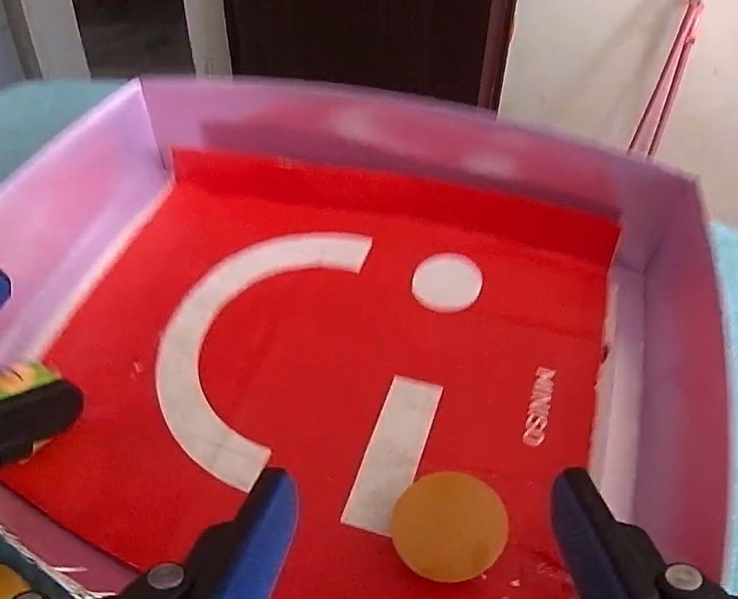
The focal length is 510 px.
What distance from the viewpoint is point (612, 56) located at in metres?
0.947

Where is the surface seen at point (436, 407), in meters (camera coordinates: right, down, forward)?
(0.026, 0.042, 0.193)

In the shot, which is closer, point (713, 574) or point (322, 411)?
point (713, 574)

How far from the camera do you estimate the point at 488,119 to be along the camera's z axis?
215 mm

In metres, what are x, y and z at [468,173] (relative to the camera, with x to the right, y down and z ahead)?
(0.046, -0.061, 0.236)

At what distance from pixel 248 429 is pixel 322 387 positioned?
3.4cm

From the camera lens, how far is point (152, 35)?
9.162 ft

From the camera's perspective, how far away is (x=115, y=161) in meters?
0.270

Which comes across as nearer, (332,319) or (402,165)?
(332,319)

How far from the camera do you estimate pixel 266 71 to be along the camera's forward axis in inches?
48.35

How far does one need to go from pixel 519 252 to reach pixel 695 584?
195mm

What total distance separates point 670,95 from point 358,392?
1.075 m

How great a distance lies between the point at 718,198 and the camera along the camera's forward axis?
1.038 meters

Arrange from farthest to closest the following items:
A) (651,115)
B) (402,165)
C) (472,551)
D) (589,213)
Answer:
(651,115)
(402,165)
(589,213)
(472,551)

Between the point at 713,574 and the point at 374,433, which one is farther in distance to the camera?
the point at 374,433

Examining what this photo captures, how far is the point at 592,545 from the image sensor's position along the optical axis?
7.8 cm

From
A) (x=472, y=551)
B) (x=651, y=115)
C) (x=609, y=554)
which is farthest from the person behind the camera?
(x=651, y=115)

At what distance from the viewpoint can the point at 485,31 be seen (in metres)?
0.762

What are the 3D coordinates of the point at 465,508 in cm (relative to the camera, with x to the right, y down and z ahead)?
(3.0, 6.5, 14.8)

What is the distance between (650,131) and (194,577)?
121.4 cm

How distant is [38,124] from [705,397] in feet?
1.784

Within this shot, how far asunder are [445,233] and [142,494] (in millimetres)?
182

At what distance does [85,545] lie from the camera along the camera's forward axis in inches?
6.09
